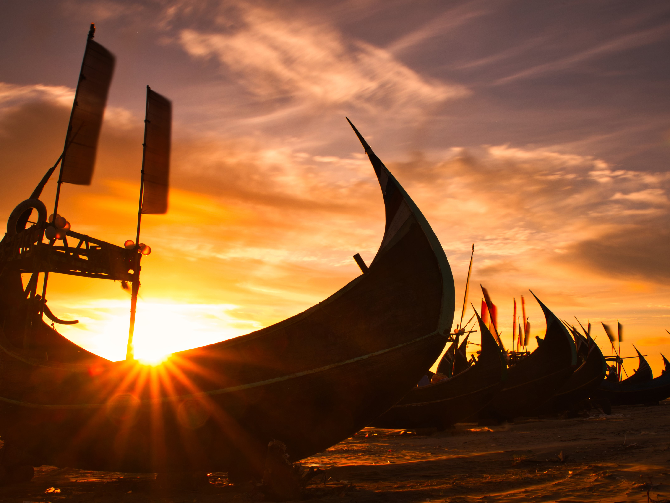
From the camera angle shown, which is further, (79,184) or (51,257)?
(79,184)

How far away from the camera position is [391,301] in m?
9.00

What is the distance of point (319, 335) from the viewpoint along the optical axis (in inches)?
350

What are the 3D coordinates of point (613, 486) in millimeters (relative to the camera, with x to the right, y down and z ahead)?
(4342, 3674, 7450)

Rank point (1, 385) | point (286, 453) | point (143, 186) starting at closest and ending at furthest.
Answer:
point (286, 453) → point (1, 385) → point (143, 186)

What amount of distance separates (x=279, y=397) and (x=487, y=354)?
49.5 feet

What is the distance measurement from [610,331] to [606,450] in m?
56.0

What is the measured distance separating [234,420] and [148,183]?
9.26 metres

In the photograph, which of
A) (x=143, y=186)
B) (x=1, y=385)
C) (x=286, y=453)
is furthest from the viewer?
(x=143, y=186)

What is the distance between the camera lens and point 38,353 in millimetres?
12414

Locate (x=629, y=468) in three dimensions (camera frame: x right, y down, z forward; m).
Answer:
(5.34, 3.95, 8.68)

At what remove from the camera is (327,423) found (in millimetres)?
9015

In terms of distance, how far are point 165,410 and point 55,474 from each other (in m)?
5.51

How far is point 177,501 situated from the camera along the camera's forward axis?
25.8ft

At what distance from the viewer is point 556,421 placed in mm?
24708

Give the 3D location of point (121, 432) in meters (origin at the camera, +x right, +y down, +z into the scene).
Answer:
(-4.26, 3.61, 9.13)

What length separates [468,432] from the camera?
20318 millimetres

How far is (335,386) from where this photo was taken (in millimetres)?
8670

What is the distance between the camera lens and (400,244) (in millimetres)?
9403

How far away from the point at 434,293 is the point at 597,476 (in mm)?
4096

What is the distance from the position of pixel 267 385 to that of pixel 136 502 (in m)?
2.95

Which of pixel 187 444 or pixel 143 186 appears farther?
pixel 143 186
